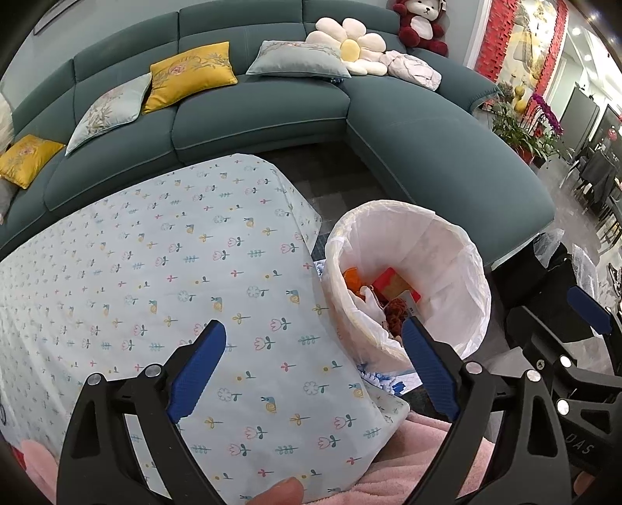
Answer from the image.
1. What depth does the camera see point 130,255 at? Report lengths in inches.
Approx. 12 in
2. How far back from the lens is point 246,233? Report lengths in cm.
Approx. 34 cm
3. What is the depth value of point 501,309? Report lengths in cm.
Approx. 76 cm
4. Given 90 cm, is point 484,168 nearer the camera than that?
Yes
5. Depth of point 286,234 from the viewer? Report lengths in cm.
Approx. 34 cm
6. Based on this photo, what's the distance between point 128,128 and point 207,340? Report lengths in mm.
Approx. 1008 mm
